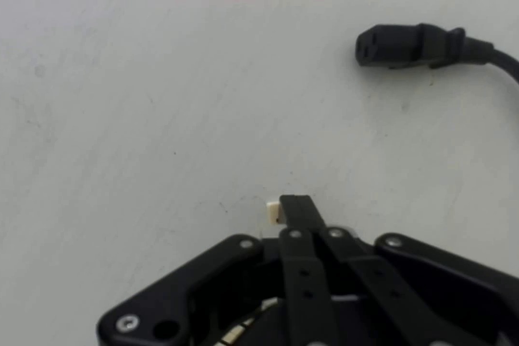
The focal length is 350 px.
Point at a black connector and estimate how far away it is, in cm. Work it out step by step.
Location: (393, 46)
Edge pixels: (356, 46), (492, 45)
Span in the image = sqrt((492 - 356)^2 + (46 - 45)^2) = 136 px
True span: about 6.1 cm
Distance = focal length * true span / span in the image = 350 * 6.1 / 136 = 15.7 cm
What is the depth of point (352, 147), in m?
0.18
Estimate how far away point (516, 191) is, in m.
0.18
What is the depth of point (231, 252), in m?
0.12
